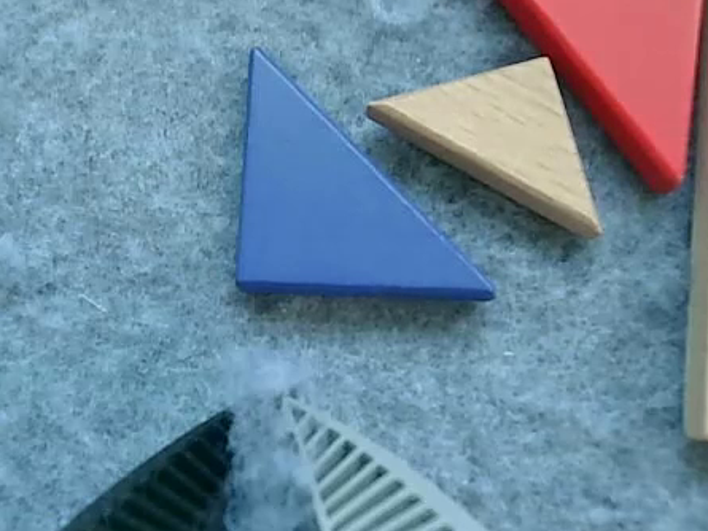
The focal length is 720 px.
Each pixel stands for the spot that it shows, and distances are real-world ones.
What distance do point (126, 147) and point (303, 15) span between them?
4.2 cm

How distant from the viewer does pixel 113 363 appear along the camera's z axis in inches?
5.10

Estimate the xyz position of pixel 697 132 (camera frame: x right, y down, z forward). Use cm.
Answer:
(6.2, -2.4, 13.9)

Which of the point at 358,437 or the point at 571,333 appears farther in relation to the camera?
the point at 571,333

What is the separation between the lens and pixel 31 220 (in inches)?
5.26

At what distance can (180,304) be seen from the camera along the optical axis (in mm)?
132

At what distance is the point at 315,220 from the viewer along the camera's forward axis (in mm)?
126

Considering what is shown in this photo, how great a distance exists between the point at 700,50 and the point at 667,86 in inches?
0.54

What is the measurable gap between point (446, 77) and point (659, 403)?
7.1 cm

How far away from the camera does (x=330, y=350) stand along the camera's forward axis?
131 millimetres

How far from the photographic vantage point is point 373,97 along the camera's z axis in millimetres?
139

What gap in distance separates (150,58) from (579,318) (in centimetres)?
9.5

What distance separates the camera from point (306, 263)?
12.5cm

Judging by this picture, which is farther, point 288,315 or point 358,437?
point 288,315

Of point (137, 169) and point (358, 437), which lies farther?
point (137, 169)

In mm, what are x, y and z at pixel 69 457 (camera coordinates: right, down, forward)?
(-52, 35, 126)

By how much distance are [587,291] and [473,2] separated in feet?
0.193

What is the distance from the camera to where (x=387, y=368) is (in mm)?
131

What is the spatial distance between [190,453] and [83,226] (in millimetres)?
52

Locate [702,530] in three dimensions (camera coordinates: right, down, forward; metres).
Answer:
(0.061, 0.046, 0.128)

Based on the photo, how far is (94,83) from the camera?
0.454ft
